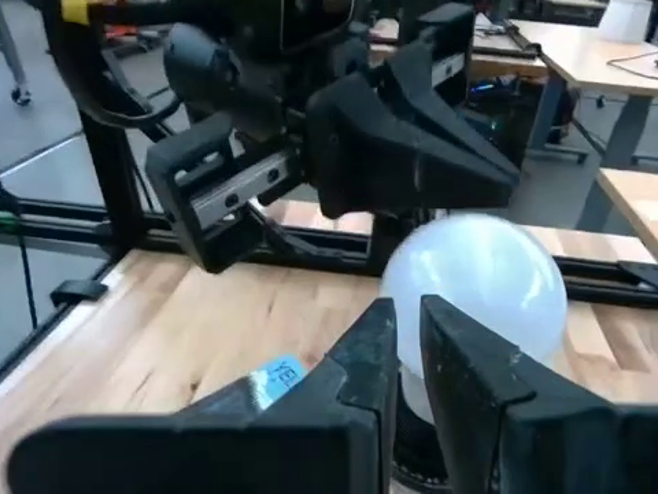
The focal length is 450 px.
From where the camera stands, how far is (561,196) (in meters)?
2.235

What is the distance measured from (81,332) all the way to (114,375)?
79 mm

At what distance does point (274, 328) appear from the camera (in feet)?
1.632

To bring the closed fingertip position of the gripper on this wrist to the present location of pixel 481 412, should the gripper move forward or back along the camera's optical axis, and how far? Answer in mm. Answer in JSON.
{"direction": "back", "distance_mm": 41}

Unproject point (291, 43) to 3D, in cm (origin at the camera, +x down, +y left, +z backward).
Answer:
(-8.4, 1.5, -18.4)

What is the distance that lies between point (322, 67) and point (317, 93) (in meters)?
0.017

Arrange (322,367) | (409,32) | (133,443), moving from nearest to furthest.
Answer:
(133,443) → (322,367) → (409,32)

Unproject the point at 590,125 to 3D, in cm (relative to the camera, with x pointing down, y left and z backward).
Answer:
(-81.7, -175.9, -283.6)

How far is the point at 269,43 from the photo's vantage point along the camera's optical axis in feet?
0.610

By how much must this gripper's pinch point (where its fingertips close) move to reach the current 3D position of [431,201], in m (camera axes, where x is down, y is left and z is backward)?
(-0.037, -0.022, -0.069)

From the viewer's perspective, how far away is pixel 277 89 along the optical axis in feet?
0.607

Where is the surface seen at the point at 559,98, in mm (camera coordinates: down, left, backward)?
(-892, -1385, -2539)

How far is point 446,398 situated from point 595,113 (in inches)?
141.25

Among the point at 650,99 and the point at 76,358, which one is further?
the point at 650,99

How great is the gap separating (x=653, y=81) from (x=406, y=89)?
1.706 m

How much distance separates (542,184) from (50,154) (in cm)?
271.0

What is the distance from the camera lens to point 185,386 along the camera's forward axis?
433 millimetres

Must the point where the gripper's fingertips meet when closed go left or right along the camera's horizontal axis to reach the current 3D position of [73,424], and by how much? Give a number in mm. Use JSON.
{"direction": "left", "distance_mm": 39}

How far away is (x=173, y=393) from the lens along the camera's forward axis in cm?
42.7

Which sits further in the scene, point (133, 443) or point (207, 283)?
point (207, 283)

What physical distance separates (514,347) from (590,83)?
1.648m

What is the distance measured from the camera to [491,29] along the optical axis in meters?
2.103

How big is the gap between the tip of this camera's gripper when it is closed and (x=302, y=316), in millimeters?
414

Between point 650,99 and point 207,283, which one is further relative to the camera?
point 650,99

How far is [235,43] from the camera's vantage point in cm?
19.9

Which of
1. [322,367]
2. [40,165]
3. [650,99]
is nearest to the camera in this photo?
[322,367]

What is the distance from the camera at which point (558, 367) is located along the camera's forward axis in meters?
0.451
